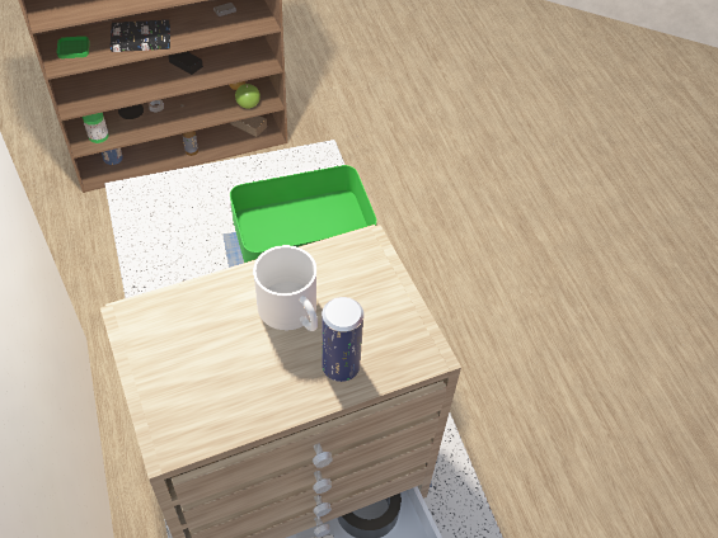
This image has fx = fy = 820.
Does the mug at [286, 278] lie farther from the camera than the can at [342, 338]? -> Yes
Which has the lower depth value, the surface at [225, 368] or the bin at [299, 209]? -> surface at [225, 368]
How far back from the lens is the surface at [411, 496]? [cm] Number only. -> 148
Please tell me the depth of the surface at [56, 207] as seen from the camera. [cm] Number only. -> 275
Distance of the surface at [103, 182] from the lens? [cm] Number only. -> 281
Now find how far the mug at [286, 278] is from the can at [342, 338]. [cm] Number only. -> 21
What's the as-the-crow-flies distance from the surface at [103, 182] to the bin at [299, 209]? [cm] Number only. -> 116
